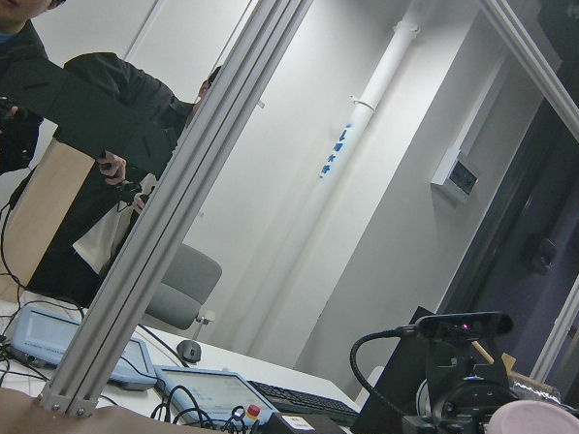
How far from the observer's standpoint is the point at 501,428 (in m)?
0.27

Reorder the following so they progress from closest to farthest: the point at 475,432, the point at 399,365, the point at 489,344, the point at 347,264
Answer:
the point at 475,432
the point at 489,344
the point at 399,365
the point at 347,264

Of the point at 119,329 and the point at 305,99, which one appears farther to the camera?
the point at 305,99

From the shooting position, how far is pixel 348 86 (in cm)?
302.4

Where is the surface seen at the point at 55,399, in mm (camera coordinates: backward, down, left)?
(-584, 237, 303)

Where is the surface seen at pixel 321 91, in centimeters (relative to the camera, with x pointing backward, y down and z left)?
(-293.0, -81.5, -20.8)

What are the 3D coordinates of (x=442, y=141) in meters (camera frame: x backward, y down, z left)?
(-2.721, -0.454, -0.926)

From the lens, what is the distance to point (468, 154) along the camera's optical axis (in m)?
2.85

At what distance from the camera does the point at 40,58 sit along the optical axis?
1.03 meters

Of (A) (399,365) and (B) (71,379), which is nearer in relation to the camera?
(B) (71,379)

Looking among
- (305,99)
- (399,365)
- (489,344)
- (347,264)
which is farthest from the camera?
(305,99)

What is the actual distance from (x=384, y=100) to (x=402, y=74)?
198mm

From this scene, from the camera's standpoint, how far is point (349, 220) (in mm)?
2629

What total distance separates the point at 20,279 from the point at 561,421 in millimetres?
1152

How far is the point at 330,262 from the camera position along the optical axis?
2592 millimetres

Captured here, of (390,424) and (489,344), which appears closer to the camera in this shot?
(489,344)

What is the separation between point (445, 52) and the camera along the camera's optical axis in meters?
2.68

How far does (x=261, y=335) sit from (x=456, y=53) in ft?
6.64

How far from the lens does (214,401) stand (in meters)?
1.05

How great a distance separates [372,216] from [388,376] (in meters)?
1.58

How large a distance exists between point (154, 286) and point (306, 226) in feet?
7.08

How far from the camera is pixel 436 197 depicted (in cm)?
278.1

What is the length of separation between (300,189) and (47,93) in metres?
2.03
